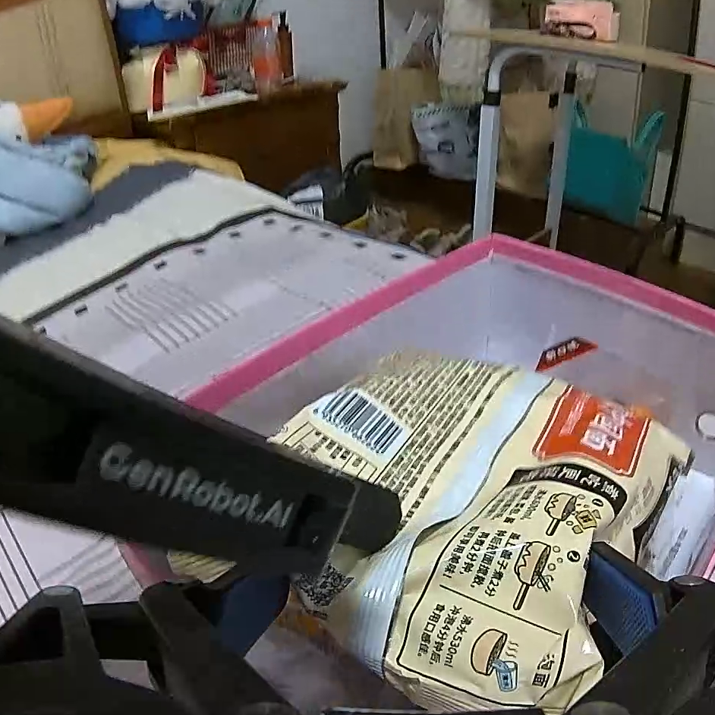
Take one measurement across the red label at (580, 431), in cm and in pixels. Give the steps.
Actual size ≈ 3.3 cm
Edge pixels: (548, 421), (640, 451)
Apparent size = √((640 - 548)² + (451 - 421)²) = 97 px
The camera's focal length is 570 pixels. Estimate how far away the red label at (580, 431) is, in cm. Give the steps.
Depth = focal length × actual size / apparent size = 570 × 3.3 / 97 = 19.4 cm
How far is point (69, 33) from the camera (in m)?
0.780
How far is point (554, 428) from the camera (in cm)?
18.6
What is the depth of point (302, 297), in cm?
49.6
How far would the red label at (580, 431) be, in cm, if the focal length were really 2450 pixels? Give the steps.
Depth = focal length × actual size / apparent size = 2450 × 3.3 / 97 = 83.4 cm
